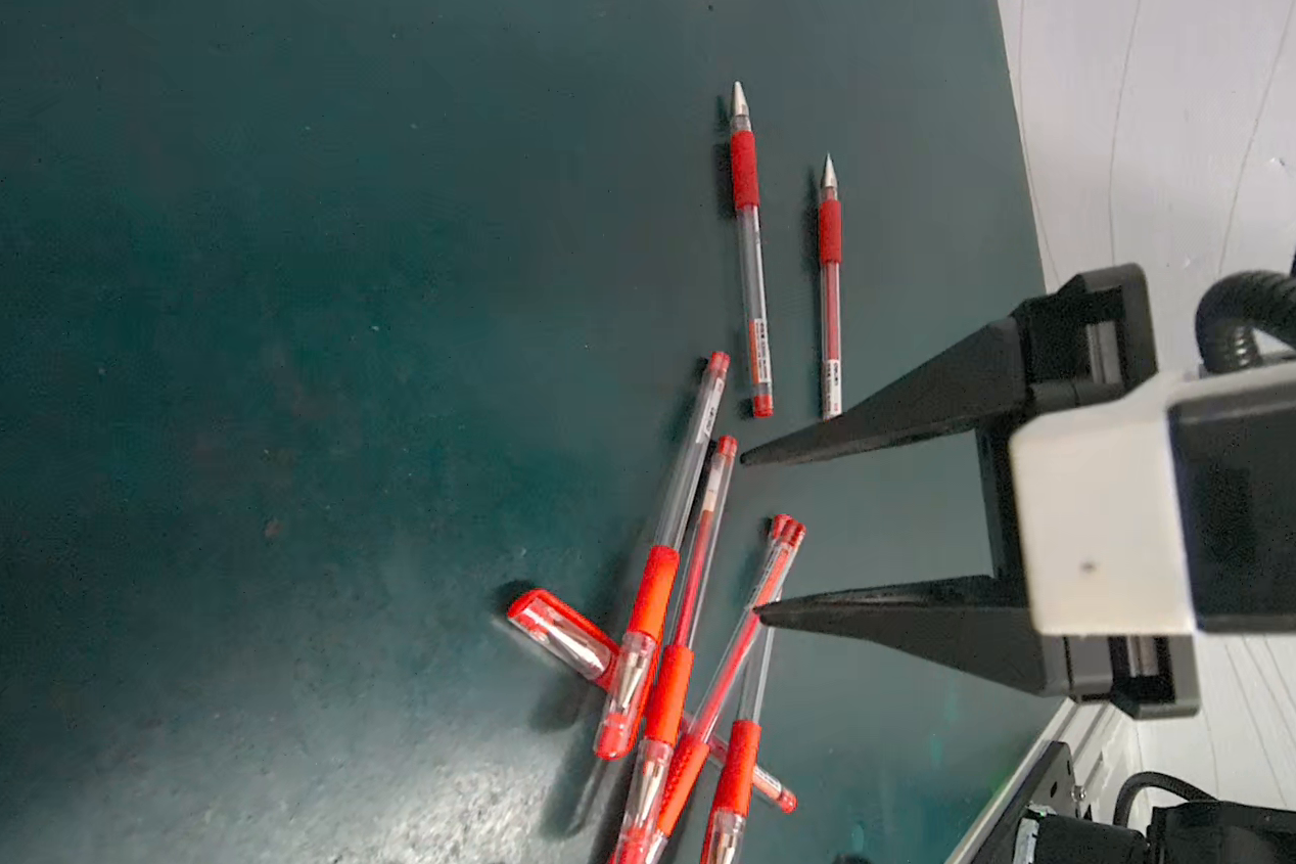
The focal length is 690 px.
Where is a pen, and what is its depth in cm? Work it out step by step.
Location: (741, 110)
Endpoints: (738, 83), (764, 416)
Size in the image = √((764 - 738)² + (416 - 83)²) = 334 px
Physical size ≈ 13.5 cm
Depth = focal length · physical size / size in the image = 690 · 13.5 / 334 = 27.9 cm
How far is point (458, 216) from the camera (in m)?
0.203
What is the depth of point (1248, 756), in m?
0.612
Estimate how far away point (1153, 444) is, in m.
0.099
